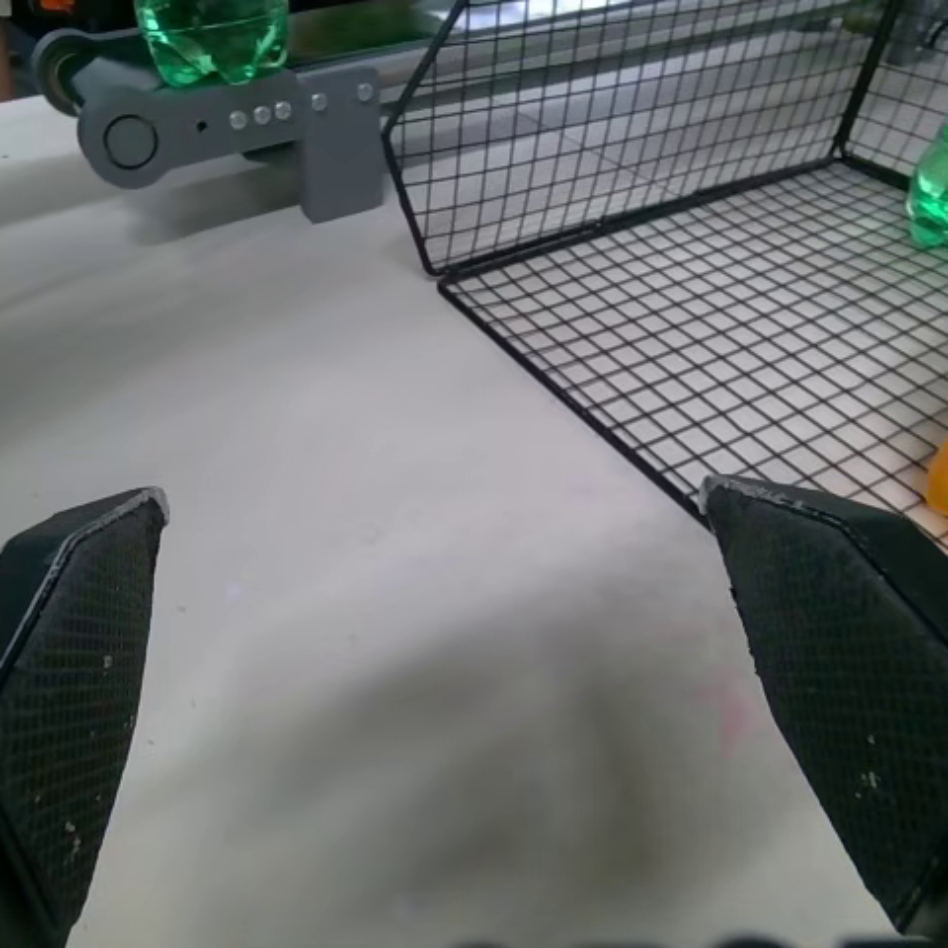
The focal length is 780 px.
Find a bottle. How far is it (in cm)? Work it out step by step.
Pixel: (232, 40)
Edge pixels: (149, 44), (285, 44)
Size in pixels = 285 - 149 = 136 px
True size ≈ 5.6 cm
Depth = focal length * true size / size in pixels = 780 * 5.6 / 136 = 32.1 cm
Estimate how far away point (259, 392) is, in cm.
28.4
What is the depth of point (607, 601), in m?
0.213
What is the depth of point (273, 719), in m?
0.189
